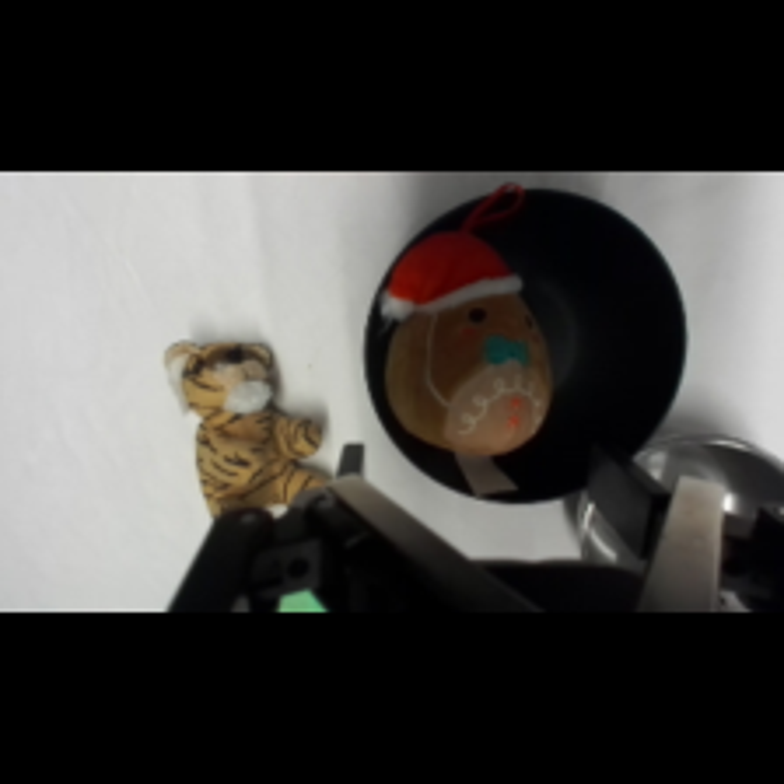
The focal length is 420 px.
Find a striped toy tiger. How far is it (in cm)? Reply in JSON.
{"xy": [246, 449], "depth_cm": 25.7}
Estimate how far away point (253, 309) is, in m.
0.31
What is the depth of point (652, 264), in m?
0.23
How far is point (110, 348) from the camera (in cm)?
32.6
